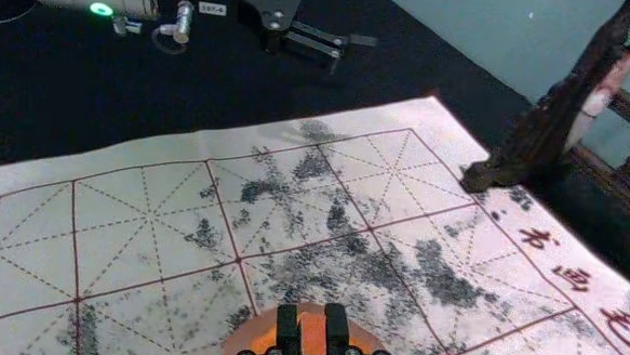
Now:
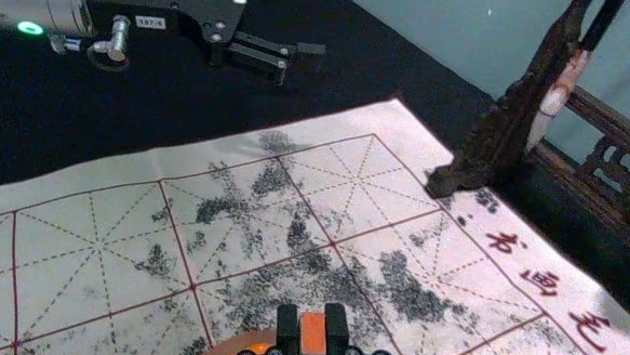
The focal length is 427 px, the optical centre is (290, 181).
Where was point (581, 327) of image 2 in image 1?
[612, 322]
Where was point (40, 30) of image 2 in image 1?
[110, 12]
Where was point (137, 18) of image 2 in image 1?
[200, 4]
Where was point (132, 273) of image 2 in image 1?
[182, 243]
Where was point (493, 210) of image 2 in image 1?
[526, 207]
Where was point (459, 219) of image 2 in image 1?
[493, 214]
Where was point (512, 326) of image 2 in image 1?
[543, 316]
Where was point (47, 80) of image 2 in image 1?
[99, 62]
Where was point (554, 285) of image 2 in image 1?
[586, 281]
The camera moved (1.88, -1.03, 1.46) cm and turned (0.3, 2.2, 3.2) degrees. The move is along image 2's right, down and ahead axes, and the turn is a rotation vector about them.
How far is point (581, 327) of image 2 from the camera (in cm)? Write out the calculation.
Match in image 1: (612, 322)
Lens distortion: small
Without the rotation = (612, 322) rotated by (-0.3, -2.2, -3.2) degrees = (595, 303)
Shift in y = 303 - 327 = -24 px
Pixels from centre = 303 - 181 = 122 px
Depth = (focal length · move down - pixels from centre · move ahead) / shift = (427 · (-1.03) - 122 · 1.46) / (-24) = (-439.81 - 178.12) / (-24) = -617.93 / (-24) = 25.7 cm
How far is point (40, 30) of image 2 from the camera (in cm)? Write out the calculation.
Match in image 1: (110, 12)
Lens distortion: small
Without the rotation = (110, 12) rotated by (-0.3, -2.2, -3.2) degrees = (81, 23)
Shift in x = 81 - 40 = 41 px
Pixels from centre = 81 - 290 = -209 px
Depth = (focal length · move right - pixels from centre · move ahead) / shift = (427 · 1.88 - (-209) · 1.46) / 41 = (802.76 - (-305.14)) / 41 = 1107.9 / 41 = 27.0 cm
